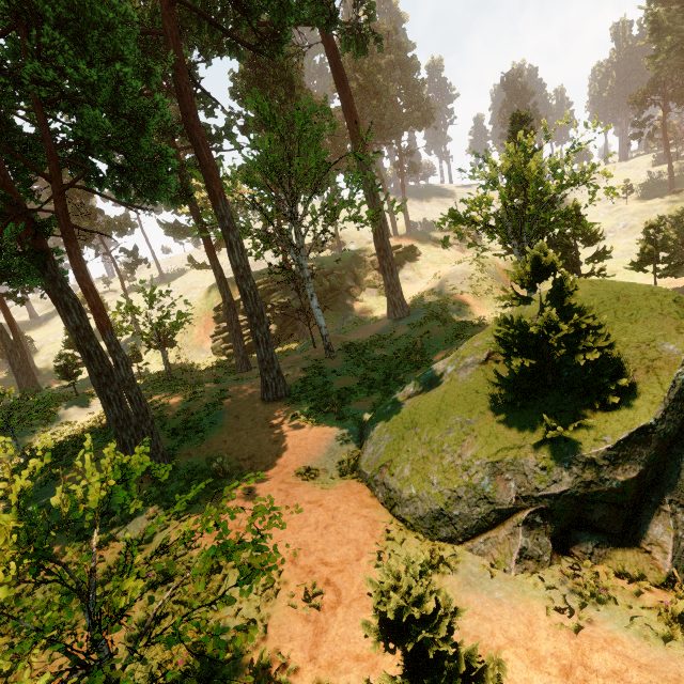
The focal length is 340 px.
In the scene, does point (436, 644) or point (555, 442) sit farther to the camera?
point (555, 442)

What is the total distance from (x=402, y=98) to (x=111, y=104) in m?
56.5

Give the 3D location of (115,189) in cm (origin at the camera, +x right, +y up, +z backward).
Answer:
(-1054, 710, -1595)

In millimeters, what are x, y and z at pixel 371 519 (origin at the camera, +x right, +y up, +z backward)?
(826, -5000, -9609)

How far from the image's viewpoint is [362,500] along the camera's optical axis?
10.3 metres

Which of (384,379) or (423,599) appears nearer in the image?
(423,599)

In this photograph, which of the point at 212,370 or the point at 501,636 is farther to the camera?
the point at 212,370

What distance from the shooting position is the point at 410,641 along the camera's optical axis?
4.09 m

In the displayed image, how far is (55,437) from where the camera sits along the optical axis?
22906 millimetres

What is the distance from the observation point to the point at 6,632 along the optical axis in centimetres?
827

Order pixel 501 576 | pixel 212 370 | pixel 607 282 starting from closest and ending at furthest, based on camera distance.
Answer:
pixel 501 576, pixel 607 282, pixel 212 370

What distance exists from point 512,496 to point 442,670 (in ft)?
15.9

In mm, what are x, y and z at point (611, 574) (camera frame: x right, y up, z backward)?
(5403, -4654, -6848)

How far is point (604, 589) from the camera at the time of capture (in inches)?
258

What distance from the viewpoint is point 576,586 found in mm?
6773

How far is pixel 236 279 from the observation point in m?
17.5

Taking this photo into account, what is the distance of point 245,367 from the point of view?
27000 mm

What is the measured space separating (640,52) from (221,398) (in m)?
119

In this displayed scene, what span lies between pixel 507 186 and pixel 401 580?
1853 centimetres

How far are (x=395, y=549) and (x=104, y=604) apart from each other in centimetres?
643

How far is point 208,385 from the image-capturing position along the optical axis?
23578 mm

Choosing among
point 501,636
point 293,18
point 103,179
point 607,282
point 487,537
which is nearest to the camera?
point 501,636

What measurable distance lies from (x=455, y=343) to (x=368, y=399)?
8295 mm
